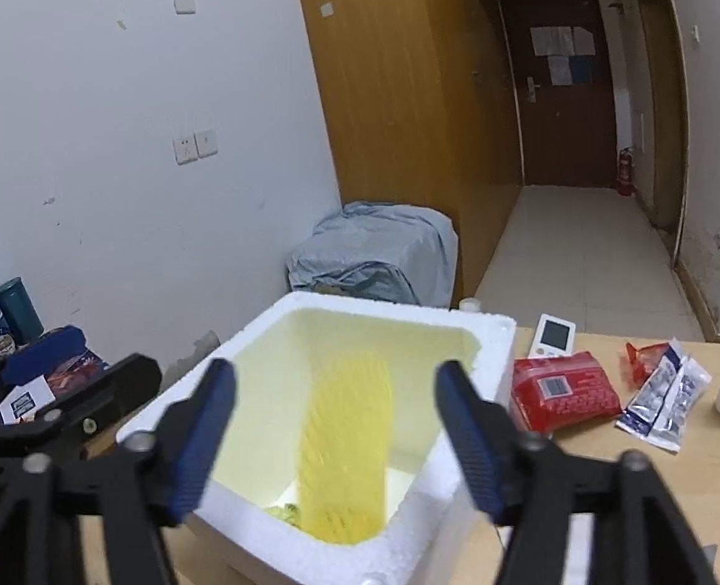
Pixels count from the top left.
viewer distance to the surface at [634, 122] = 258.9 centimeters.
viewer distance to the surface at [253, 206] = 135.6 centimeters.
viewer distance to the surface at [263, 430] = 26.3 centimeters.
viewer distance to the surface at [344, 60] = 146.2 centimeters.
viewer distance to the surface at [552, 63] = 288.4 centimeters.
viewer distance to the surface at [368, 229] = 155.2 centimeters.
